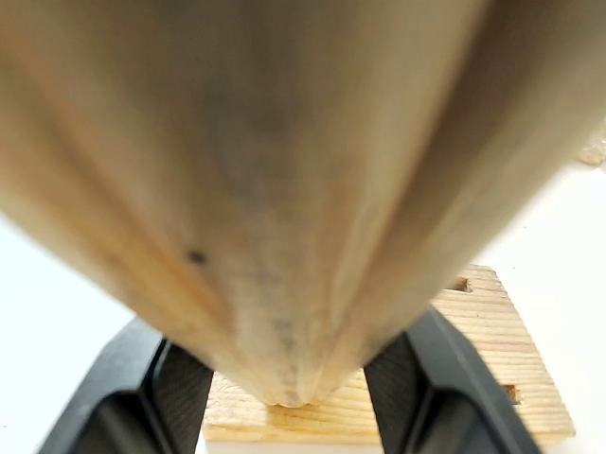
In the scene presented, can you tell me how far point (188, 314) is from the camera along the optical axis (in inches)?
2.33

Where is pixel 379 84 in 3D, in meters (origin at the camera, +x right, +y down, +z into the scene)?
(0.011, -0.020, 0.037)

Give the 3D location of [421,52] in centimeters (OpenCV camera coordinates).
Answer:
(1.6, -2.3, 3.5)

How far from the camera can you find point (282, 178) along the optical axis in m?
0.041

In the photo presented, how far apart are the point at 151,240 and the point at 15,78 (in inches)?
1.08

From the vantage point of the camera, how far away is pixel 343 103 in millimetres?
37

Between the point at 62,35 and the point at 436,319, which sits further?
the point at 436,319

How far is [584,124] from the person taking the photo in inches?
1.60

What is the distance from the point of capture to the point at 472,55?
36 millimetres

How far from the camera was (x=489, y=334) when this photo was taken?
0.145m

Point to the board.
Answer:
(523, 354)

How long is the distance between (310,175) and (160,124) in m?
0.021

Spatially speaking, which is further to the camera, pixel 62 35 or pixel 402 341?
pixel 402 341

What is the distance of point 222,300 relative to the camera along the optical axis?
2.23 inches

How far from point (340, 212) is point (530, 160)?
0.093 feet

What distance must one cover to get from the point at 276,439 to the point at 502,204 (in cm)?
10.3

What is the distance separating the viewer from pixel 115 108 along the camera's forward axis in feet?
0.123
